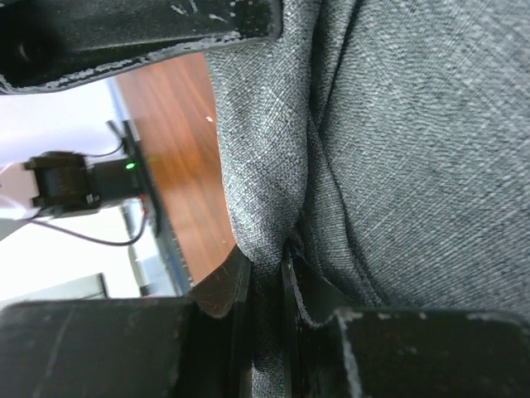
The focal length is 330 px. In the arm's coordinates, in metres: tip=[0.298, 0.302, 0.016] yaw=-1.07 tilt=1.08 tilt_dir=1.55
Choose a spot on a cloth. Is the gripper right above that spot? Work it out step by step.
Cloth: pixel (374, 128)
Going straight down, the gripper lands at: (288, 237)
Gap right in the picture ~ 0.046 m
Gap up in the picture ~ 0.059 m
Picture right, in the arm's axes = (cos(yaw), sin(yaw)) = (cos(-1.07), sin(-1.07)) = (0.480, -0.877)
Picture up, in the arm's axes = (-sin(yaw), cos(yaw)) = (0.877, 0.480)
Move = gap right * picture right + gap up * picture up = 0.046 * (0.480, -0.877) + 0.059 * (0.877, 0.480) = (0.074, -0.012) m
Goal = tip + move = (0.298, 0.302) + (0.074, -0.012) = (0.372, 0.290) m
Length of the move = sqrt(0.074**2 + (-0.012)**2) = 0.075 m
Lined up (within 0.02 m)? 0.075 >= 0.02, so no
